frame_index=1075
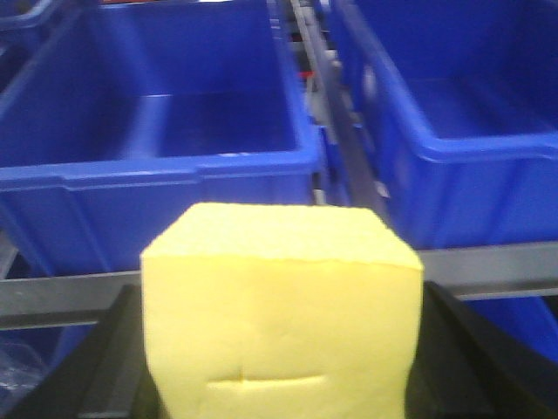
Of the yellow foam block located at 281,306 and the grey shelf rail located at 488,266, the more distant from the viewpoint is the grey shelf rail.
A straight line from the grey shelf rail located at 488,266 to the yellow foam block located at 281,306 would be 51.6 centimeters long.
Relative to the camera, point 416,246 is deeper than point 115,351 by 42.4 centimeters.
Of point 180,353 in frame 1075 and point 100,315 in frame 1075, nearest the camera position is point 180,353 in frame 1075.
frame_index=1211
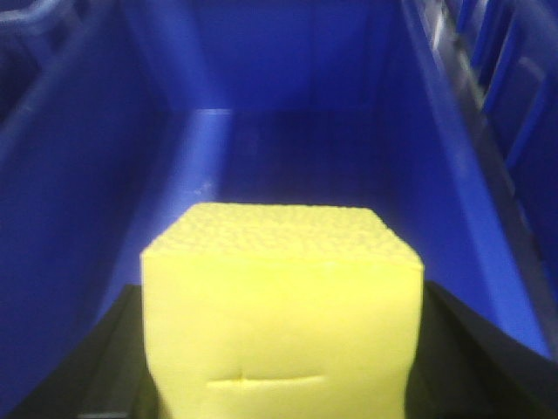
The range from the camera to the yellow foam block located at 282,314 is 7.8 centimeters.
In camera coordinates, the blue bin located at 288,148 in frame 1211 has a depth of 56.4 centimeters.
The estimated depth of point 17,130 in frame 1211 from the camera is 33.9 centimeters.
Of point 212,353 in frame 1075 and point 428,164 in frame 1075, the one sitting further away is point 428,164 in frame 1075.
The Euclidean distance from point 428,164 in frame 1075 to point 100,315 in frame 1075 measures 42.4 centimeters.
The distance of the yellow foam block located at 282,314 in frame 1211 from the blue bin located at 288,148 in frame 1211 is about 49.3 centimeters.
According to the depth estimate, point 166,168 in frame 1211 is 54.5 centimeters from the camera.
